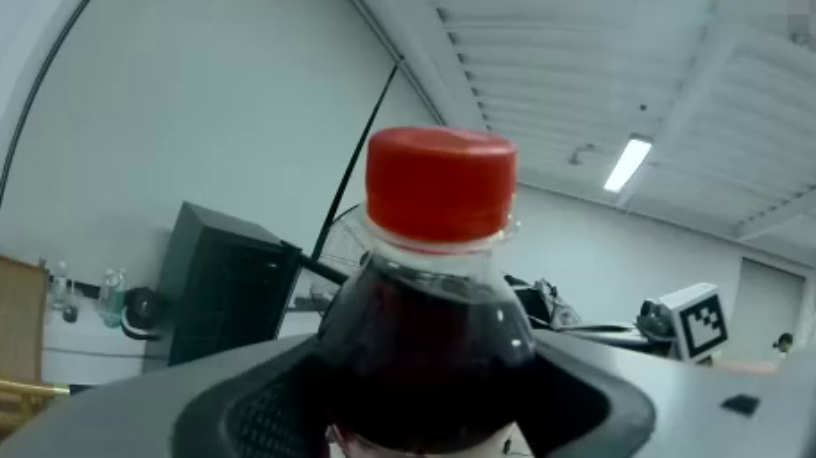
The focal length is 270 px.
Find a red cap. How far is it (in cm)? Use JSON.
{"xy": [435, 183], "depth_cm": 6.7}
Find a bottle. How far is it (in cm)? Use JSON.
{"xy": [426, 351], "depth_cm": 7.4}
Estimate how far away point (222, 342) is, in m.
1.06
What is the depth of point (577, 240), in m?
3.47
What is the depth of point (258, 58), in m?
1.23
